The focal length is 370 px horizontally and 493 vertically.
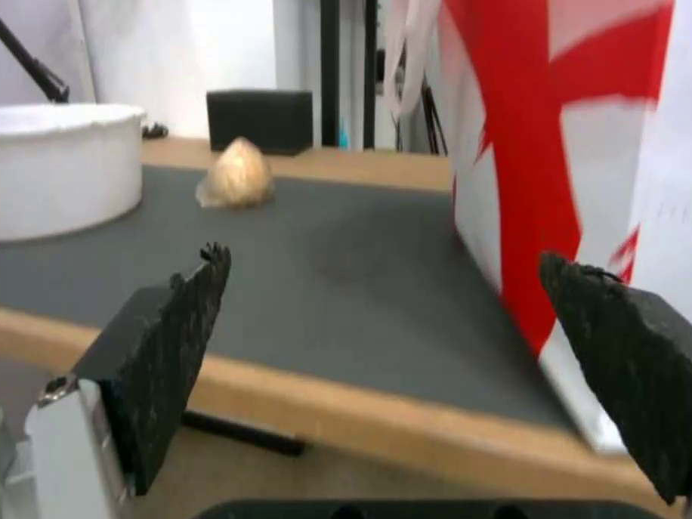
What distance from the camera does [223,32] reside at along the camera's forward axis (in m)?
0.89

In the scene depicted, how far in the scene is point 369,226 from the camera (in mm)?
442

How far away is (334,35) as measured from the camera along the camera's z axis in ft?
3.11

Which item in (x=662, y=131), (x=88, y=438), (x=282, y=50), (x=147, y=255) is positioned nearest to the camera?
(x=88, y=438)

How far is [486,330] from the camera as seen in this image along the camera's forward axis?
267 mm

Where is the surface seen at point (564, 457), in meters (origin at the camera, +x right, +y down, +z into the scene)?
(0.107, 0.073, 0.177)

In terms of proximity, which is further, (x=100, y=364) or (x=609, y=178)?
(x=609, y=178)

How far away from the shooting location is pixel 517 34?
20.6cm

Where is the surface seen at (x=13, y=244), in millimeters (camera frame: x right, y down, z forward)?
(-360, -12, 403)

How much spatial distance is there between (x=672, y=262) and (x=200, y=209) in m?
0.47

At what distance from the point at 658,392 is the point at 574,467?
0.392ft

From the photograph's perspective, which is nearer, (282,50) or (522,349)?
(522,349)

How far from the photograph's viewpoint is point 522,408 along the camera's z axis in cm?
20.6

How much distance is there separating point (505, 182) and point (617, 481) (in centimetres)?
13.4

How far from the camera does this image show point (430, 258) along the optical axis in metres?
0.37

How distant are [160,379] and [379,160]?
69.4cm

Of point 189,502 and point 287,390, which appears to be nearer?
point 287,390

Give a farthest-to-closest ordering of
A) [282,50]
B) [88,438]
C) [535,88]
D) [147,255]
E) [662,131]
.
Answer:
[282,50] > [147,255] > [535,88] > [662,131] > [88,438]

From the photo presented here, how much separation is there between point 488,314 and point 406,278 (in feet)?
0.26

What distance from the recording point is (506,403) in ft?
0.69

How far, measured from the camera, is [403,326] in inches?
10.77

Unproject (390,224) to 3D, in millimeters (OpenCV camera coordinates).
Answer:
(55, -31, 447)

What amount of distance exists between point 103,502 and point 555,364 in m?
0.21
